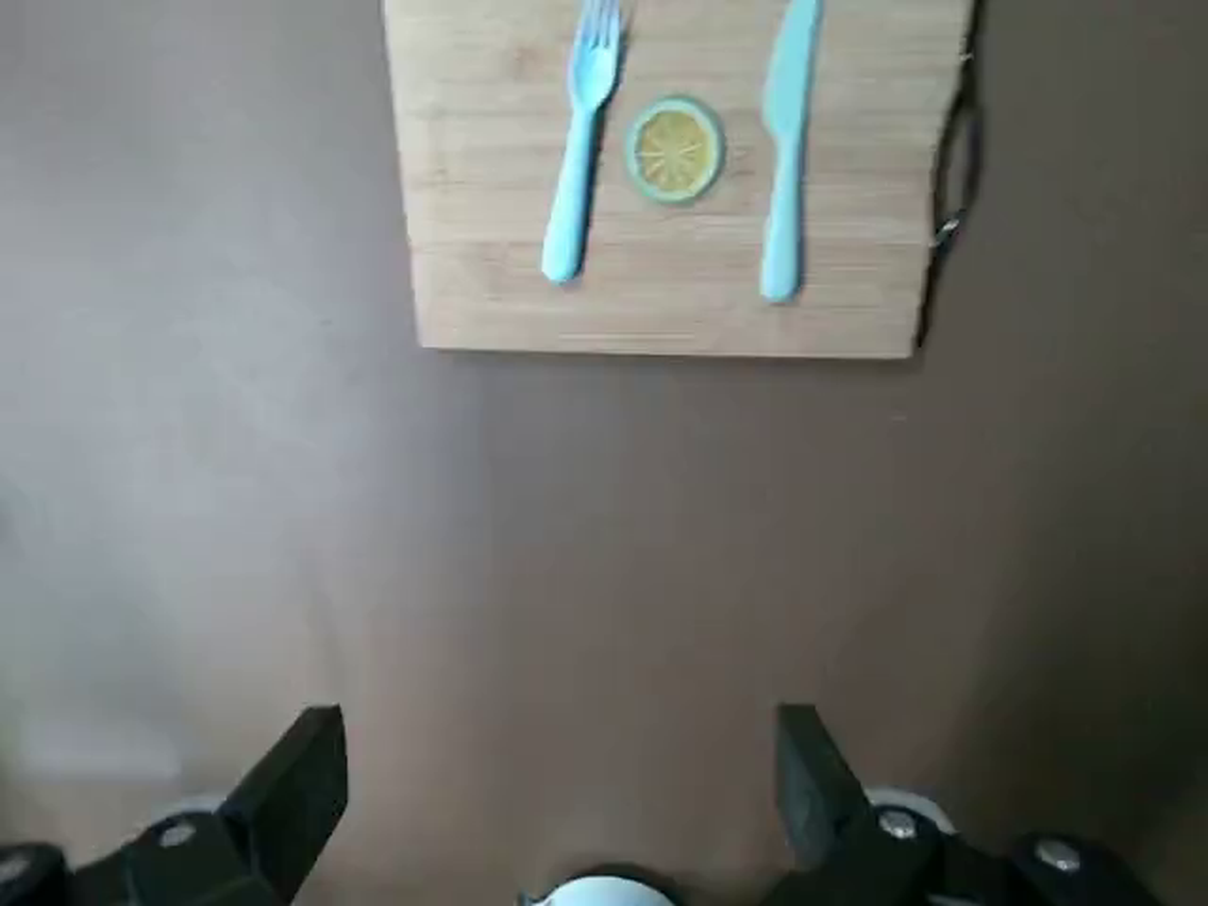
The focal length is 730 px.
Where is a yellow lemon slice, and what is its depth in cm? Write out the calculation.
Position in the image: (674, 148)
Edge pixels: (675, 97), (675, 204)
Apparent size = 204 - 97 = 107 px
Actual size ~ 6.1 cm
Distance from the camera = focal length * actual size / apparent size = 730 * 6.1 / 107 = 41.6 cm
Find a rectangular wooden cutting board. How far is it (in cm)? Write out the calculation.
Position in the image: (491, 285)
Edge pixels: (401, 180), (944, 180)
Apparent size = 944 - 401 = 543 px
Actual size ~ 34.1 cm
Distance from the camera = focal length * actual size / apparent size = 730 * 34.1 / 543 = 45.8 cm
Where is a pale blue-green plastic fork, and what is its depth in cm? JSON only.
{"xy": [576, 134], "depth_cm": 44.4}
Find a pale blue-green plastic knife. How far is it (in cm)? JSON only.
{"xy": [786, 140], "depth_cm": 43.7}
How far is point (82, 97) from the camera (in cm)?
48.4
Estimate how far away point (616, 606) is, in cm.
59.5
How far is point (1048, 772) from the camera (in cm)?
61.0
